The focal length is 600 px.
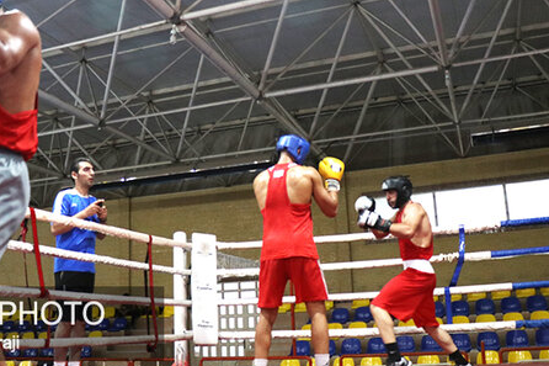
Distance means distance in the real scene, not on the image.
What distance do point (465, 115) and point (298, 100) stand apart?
11.1ft

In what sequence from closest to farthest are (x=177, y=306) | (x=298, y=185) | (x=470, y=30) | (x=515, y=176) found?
(x=298, y=185), (x=177, y=306), (x=470, y=30), (x=515, y=176)

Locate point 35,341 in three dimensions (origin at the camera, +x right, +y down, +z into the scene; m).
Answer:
(-1.14, 0.75, 2.84)

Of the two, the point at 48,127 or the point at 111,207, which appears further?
the point at 111,207

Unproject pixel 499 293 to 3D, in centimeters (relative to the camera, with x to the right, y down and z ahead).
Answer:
(433, 214, 1184)

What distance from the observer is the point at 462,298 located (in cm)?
1173

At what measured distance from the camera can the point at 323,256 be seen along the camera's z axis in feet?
43.0

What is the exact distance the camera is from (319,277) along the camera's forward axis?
3.19 metres

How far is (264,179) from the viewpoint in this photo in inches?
131

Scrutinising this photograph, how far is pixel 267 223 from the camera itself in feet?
10.8

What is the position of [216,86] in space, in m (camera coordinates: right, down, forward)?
(-1.13, -1.85, 11.56)

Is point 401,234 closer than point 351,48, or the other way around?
point 401,234

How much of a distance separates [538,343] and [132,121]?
8809 millimetres

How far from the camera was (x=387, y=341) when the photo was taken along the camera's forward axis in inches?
141

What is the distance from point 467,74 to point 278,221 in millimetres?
9335

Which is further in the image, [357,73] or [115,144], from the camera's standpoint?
[115,144]

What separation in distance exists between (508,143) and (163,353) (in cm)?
817

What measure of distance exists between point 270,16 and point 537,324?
6443 mm

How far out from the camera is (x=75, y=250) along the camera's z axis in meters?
3.78

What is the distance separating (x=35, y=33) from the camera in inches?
65.0

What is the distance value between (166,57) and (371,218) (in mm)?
7388

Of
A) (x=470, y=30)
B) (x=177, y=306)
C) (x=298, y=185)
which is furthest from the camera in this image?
(x=470, y=30)

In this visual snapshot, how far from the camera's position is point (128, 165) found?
14.3 meters
